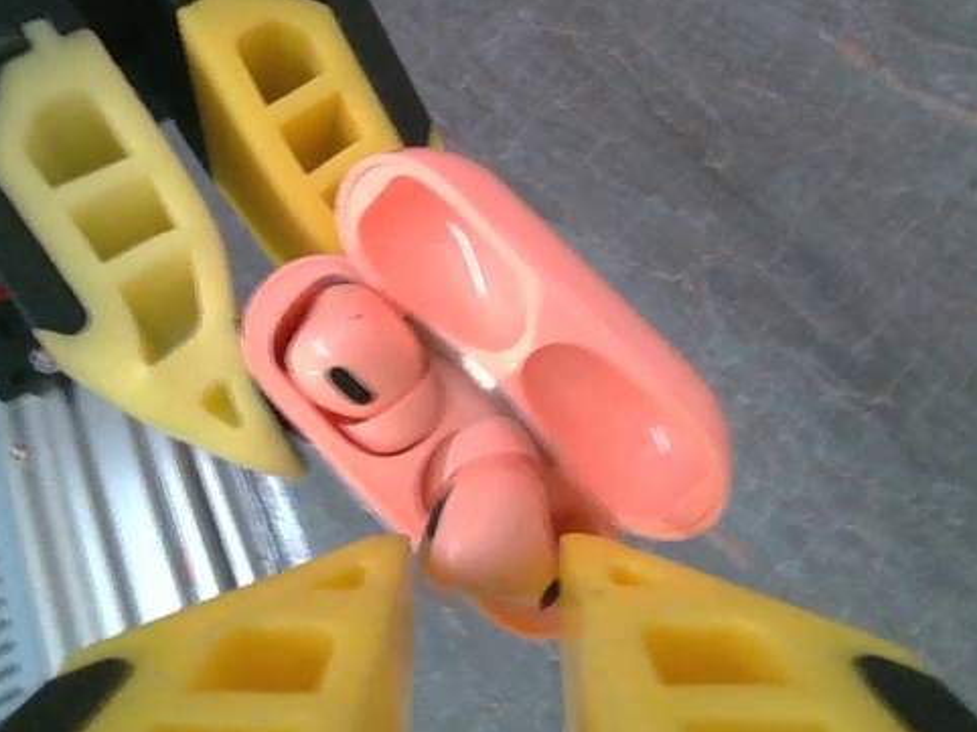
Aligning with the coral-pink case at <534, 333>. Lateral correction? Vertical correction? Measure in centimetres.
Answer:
Right by 0.5 cm / up by 2.5 cm
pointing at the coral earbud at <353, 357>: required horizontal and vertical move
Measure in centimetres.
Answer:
Left by 1.6 cm / up by 2.2 cm
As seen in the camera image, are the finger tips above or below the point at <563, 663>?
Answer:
Above
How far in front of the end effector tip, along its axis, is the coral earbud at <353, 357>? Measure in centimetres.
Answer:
1.3 cm
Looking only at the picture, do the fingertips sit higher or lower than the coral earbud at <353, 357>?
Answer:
Lower
